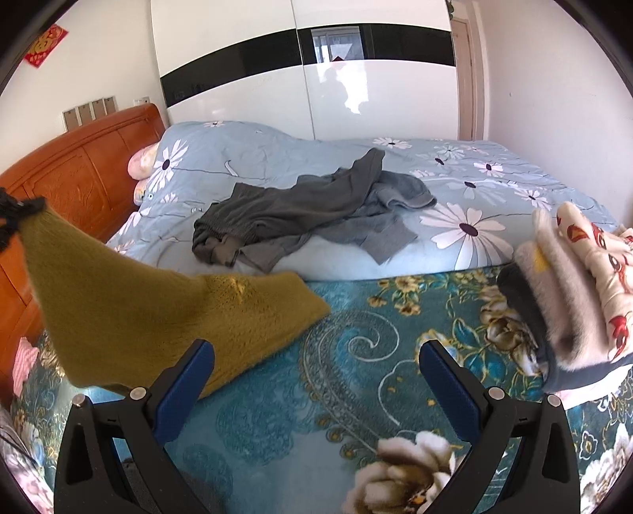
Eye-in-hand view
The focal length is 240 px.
The range offset of the surface at 433,193 beyond the surface at 410,281 is 13.8 cm.
The distance of the surface at 300,189 from the surface at 433,193 is about 34.0 cm.
The surface at 383,244 lies at roughly 41.5 cm from the camera.
The z-distance from the camera to the surface at 503,206 is 46.3 cm.
The straight-line distance between the surface at 256,375 and the surface at 503,206 is 65.4 cm.
In camera coordinates, the surface at 269,305 has a depth of 36.2 cm.
In the real scene, the surface at 410,281 and the surface at 383,244 are separated by 8.3 cm, point to point.
Between the surface at 300,189 and the surface at 256,375, the one more in the foreground is the surface at 256,375.
